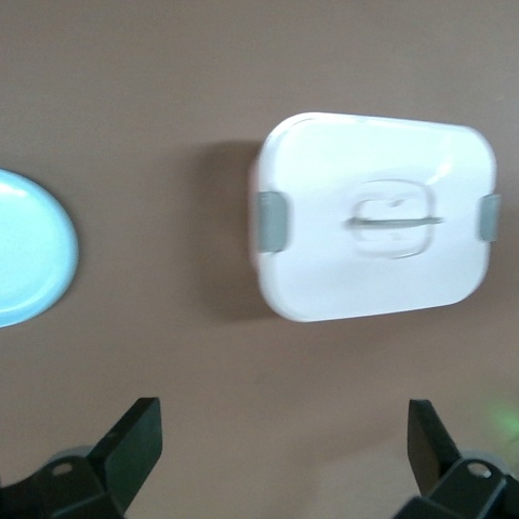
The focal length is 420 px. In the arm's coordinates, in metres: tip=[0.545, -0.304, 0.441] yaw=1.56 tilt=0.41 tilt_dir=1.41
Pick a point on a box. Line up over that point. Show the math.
Box: at (371, 216)
Where the gripper would land: (172, 268)
Error right in the picture ≈ 0.215 m
Error up in the picture ≈ 0.066 m
Picture right, in the arm's axes = (cos(yaw), sin(yaw)) = (cos(1.56), sin(1.56)) = (0.011, 1.000)
Picture up, in the arm's axes = (-sin(yaw), cos(yaw)) = (-1.000, 0.011)
Move = error right · picture right + error up · picture up = 0.215 · (0.011, 1.000) + 0.066 · (-1.000, 0.011) = (-0.064, 0.216) m
Target = tip + move = (0.545, -0.304) + (-0.064, 0.216) = (0.481, -0.088) m
Length of the move = √((-0.064)² + 0.216²) = 0.225 m
Lined up to begin with (within 0.02 m)? 0.225 ≥ 0.02, so no
